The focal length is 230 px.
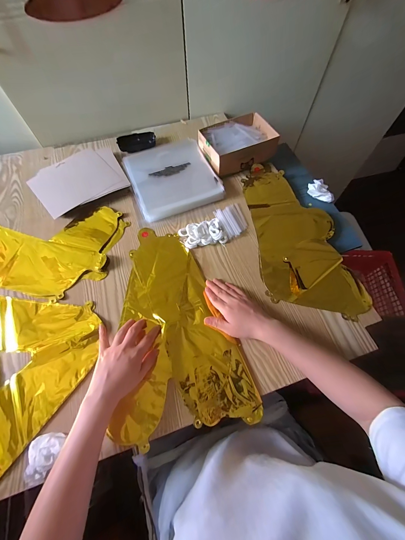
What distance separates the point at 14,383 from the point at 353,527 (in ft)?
1.698

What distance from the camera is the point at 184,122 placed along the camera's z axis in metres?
0.762

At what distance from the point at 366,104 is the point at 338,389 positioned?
1.626 m

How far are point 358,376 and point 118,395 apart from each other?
1.210ft

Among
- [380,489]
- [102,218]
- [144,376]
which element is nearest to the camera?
[380,489]

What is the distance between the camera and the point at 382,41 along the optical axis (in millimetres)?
1307

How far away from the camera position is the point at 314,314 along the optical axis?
467mm

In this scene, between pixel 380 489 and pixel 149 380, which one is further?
pixel 149 380

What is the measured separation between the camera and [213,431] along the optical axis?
522 mm

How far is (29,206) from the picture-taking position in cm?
60.0

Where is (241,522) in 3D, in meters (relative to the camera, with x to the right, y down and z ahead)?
(0.037, 0.238, 0.214)

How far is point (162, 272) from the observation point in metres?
0.509

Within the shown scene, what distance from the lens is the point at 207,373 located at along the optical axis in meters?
0.409

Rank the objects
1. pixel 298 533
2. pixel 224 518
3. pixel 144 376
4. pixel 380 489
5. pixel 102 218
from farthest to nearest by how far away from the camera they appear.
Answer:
1. pixel 102 218
2. pixel 144 376
3. pixel 380 489
4. pixel 224 518
5. pixel 298 533

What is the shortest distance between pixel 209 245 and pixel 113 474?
78.1cm

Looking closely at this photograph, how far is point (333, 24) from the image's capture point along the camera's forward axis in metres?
0.658

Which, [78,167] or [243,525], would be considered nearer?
[243,525]

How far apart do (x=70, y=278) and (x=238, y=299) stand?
36.8 centimetres

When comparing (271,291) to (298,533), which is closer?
(298,533)

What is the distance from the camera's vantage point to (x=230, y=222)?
0.557 metres

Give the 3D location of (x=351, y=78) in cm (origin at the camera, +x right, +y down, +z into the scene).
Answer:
(88.5, -113.9, 135.2)

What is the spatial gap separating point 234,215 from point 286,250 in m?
0.155

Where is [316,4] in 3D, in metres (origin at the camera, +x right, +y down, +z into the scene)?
(0.313, -0.730, 0.625)
